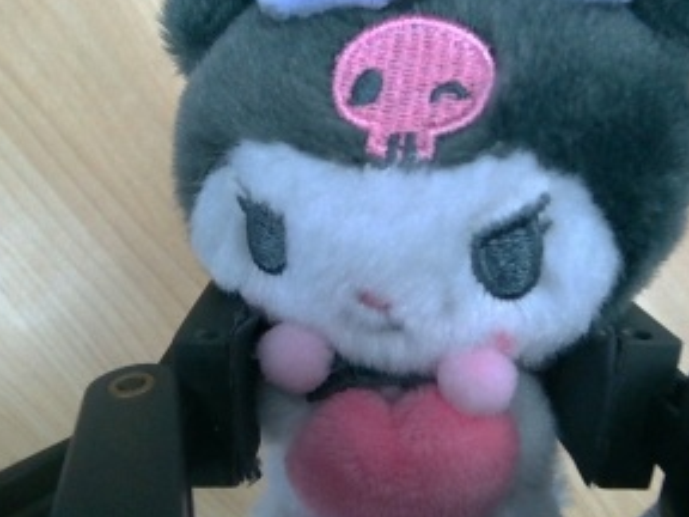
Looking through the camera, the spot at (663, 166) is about 62 millimeters away.
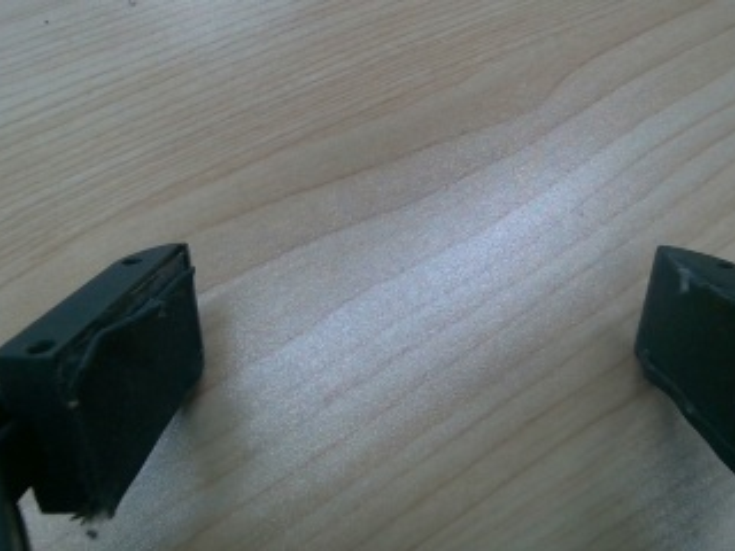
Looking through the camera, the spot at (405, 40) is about 166 millimeters away.
